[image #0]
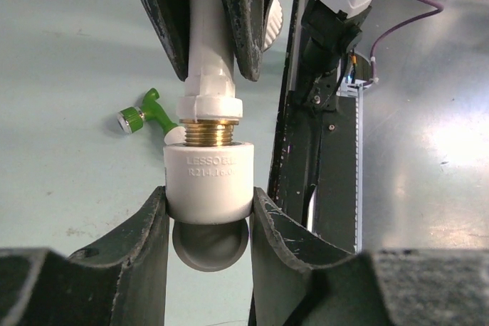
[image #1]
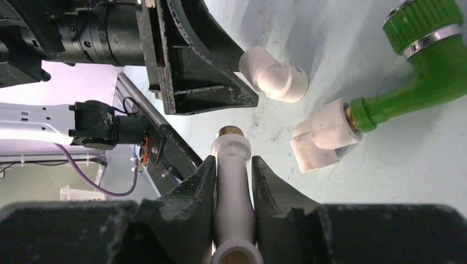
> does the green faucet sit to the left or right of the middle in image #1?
right
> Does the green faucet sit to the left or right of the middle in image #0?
left
